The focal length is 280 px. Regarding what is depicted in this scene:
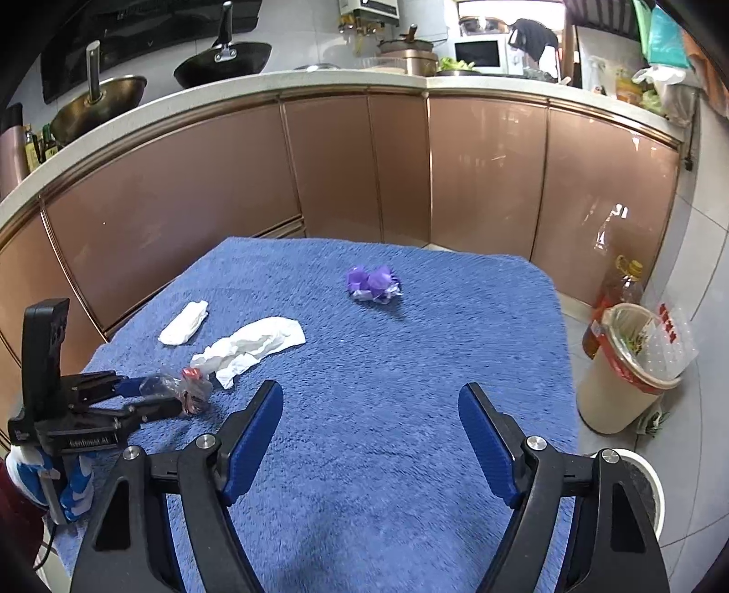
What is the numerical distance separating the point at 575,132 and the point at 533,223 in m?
0.360

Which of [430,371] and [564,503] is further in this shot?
[430,371]

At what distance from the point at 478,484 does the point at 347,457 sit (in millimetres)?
92

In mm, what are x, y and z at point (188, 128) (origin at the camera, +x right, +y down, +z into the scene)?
(-358, -357, 378)

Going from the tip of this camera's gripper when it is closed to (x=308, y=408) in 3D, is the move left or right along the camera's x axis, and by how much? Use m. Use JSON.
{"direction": "left", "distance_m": 0.051}

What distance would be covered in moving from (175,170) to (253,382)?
46.9 cm

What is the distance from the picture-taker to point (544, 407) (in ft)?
0.602

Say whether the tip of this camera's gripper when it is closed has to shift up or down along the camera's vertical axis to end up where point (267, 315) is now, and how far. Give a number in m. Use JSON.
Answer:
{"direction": "up", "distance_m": 0.031}

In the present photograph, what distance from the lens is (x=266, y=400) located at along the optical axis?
0.308 ft

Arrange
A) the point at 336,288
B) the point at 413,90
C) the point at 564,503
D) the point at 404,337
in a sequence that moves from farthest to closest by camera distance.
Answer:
the point at 413,90 → the point at 336,288 → the point at 404,337 → the point at 564,503

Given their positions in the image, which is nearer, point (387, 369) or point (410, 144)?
point (387, 369)

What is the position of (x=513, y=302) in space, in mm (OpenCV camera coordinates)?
(155, -9, 280)

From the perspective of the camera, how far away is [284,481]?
0.164 metres

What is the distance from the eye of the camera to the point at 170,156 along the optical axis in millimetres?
379

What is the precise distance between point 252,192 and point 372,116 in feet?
1.410

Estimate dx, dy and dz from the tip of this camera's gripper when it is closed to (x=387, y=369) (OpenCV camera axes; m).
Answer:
(0.012, 0.013, 0.106)

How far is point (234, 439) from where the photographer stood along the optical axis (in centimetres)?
7.1

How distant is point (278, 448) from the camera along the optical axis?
185 mm

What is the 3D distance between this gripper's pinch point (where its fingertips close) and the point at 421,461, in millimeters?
84

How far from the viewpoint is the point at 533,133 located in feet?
2.078

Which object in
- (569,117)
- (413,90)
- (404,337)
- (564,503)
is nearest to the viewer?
(564,503)

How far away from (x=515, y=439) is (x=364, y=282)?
239mm

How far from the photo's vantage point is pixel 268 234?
24.88 inches

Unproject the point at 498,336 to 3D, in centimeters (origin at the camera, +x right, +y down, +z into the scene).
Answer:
(12.0, 2.4, 24.7)

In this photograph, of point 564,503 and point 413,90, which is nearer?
point 564,503

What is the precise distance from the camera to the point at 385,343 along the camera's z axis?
0.848 ft
